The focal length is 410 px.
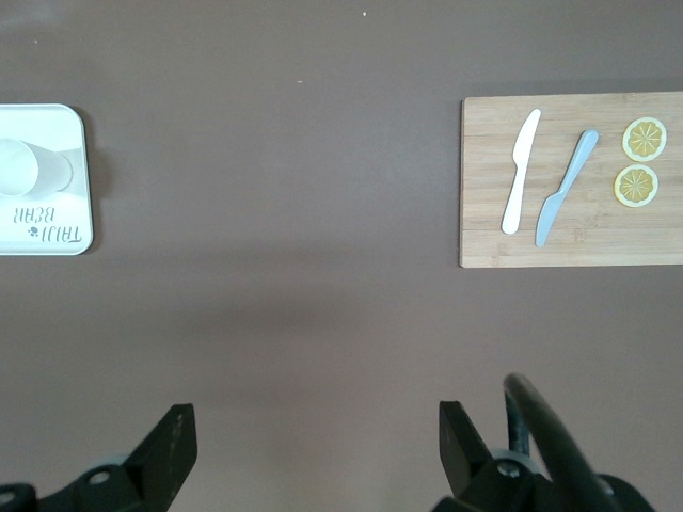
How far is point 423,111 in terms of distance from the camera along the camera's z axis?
1.909 feet

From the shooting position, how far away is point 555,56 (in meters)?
0.565

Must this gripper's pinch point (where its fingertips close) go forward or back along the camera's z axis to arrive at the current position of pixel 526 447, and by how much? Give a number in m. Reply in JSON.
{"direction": "back", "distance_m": 0.047}

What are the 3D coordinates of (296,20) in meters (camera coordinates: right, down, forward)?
(-0.067, -0.329, 0.570)

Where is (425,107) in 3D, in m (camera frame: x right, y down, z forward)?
(0.114, -0.212, 0.581)

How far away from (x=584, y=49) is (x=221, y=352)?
685 millimetres

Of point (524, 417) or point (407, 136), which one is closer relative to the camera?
point (524, 417)

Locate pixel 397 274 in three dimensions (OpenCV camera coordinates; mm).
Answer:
(80, 25, 617)

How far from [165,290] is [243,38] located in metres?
0.387

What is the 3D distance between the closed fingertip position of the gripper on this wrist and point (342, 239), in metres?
0.457

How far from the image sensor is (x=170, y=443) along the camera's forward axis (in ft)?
0.416

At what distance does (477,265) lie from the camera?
60.2cm

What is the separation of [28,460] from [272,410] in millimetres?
425

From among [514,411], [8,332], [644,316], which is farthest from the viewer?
[8,332]

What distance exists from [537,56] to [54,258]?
77.1cm

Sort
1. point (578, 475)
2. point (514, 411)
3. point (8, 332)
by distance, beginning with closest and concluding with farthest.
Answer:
point (578, 475)
point (514, 411)
point (8, 332)

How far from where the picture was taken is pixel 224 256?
0.623 meters

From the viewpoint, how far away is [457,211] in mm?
600

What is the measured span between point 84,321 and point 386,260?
0.483 m

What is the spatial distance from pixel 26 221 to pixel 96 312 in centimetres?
17.2

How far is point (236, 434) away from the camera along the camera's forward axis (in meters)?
0.664

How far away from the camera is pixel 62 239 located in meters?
0.625

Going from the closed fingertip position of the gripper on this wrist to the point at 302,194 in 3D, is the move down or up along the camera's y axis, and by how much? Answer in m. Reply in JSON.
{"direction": "up", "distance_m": 0.152}

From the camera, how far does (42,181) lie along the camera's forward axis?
1.824ft

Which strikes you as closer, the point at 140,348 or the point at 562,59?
the point at 562,59

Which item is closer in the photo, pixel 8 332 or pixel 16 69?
pixel 16 69

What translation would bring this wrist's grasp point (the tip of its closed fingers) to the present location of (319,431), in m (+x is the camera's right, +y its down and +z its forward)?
(-0.028, 0.218, 0.495)
